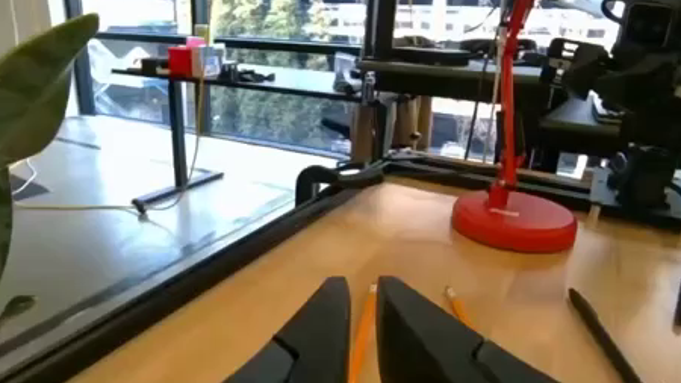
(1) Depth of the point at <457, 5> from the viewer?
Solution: About 3.08 m from the camera.
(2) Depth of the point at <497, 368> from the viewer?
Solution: About 0.07 m from the camera.
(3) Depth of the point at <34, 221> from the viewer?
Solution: About 2.72 m from the camera.
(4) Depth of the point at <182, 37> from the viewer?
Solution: About 4.37 m from the camera.
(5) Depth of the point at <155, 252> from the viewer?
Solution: About 2.46 m from the camera.
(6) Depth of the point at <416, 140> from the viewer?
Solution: About 2.94 m from the camera.
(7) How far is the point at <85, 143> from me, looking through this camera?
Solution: About 4.40 m from the camera.
